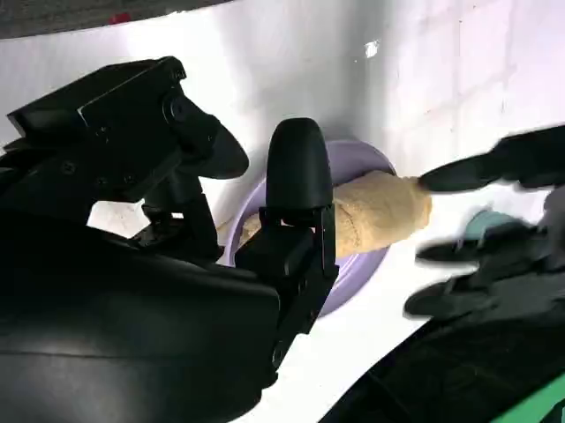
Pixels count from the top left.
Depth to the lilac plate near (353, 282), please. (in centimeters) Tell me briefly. About 39.5 cm from the camera.
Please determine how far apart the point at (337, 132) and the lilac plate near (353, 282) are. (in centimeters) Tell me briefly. Best guess: 17.2 cm.
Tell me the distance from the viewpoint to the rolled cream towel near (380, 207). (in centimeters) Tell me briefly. Maybe 29.6 cm.
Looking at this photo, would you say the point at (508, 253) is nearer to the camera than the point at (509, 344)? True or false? True
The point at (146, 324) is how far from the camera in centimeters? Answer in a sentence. It's about 6.1 cm away.
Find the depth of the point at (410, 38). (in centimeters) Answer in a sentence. It's about 32.6 cm away.
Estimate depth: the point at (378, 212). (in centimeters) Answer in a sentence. I'd say 29.5 cm.
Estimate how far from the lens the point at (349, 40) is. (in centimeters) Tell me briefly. About 29.7 cm.
